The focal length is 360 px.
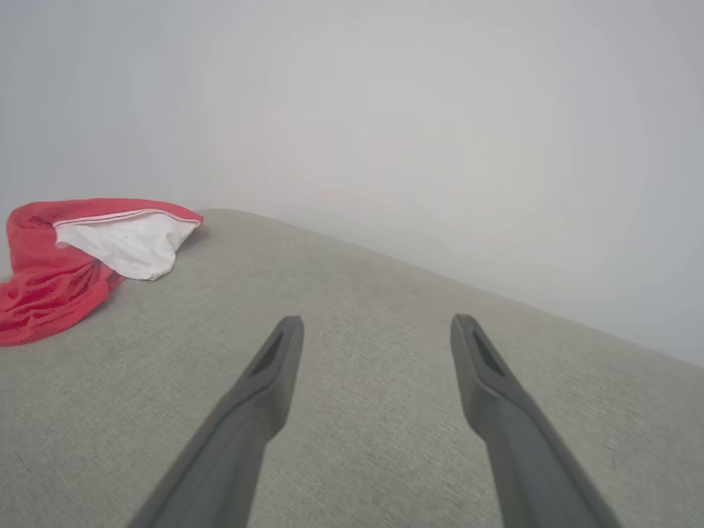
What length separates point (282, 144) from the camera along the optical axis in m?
0.668

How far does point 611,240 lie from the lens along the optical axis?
44.8cm

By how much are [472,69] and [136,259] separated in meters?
0.467

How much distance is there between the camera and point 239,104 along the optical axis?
68.1 cm

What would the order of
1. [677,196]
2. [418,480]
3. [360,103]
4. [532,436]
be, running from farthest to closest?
[360,103], [677,196], [418,480], [532,436]

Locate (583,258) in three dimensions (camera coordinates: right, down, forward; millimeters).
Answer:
(312, -7, 474)

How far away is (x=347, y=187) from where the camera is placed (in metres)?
0.631

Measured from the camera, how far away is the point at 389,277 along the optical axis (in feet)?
1.371

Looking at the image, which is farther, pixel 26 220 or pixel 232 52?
pixel 232 52

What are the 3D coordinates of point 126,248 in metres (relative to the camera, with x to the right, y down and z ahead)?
(-0.256, -0.017, 0.423)

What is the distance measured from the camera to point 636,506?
20.5 cm

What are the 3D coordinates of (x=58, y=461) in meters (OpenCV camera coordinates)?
(-0.197, 0.132, 0.245)

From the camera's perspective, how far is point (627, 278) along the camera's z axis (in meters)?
0.454

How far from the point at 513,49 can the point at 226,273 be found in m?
0.428

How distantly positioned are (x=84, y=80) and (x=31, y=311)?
2.177 ft

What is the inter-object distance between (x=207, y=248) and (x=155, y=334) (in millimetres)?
160

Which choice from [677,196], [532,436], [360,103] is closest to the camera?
[532,436]

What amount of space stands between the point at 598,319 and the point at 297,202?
1.756 feet

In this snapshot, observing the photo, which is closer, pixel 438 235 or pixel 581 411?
pixel 581 411

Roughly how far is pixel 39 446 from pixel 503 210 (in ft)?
1.773

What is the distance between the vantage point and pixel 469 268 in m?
0.567

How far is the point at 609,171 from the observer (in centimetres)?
42.0

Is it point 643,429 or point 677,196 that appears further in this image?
point 677,196
